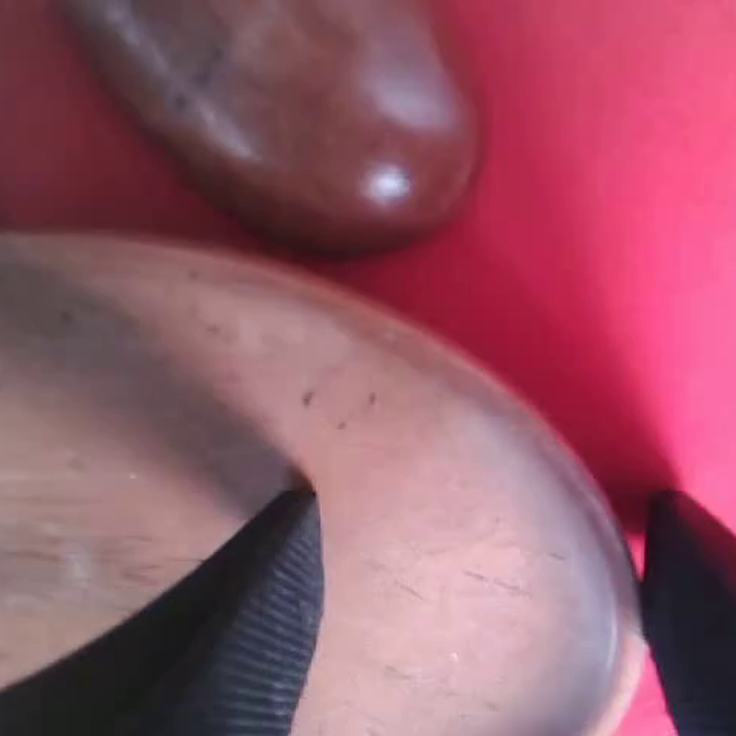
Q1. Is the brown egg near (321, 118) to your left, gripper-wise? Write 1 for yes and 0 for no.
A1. 1

